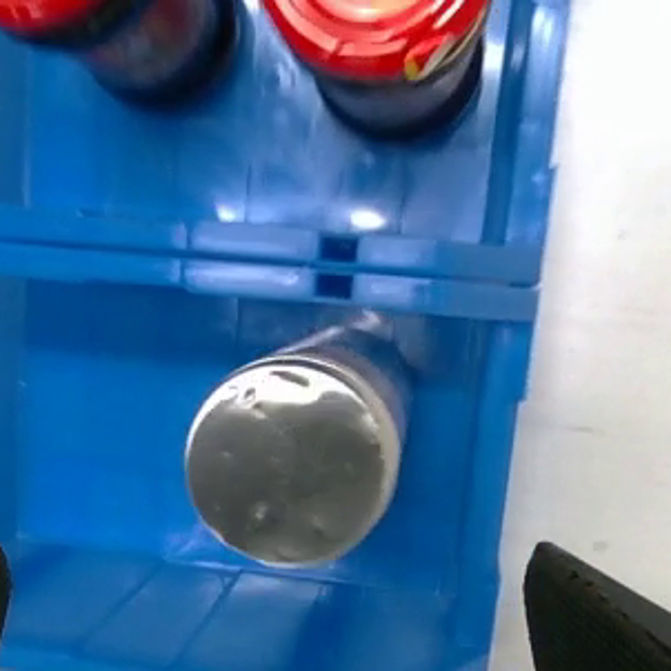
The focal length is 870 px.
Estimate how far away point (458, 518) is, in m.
0.38
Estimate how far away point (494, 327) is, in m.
0.32
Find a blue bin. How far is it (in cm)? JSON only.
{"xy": [25, 385], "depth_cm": 40.6}
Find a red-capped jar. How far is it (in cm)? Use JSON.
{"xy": [376, 3], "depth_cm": 22.4}
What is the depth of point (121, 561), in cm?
40.3
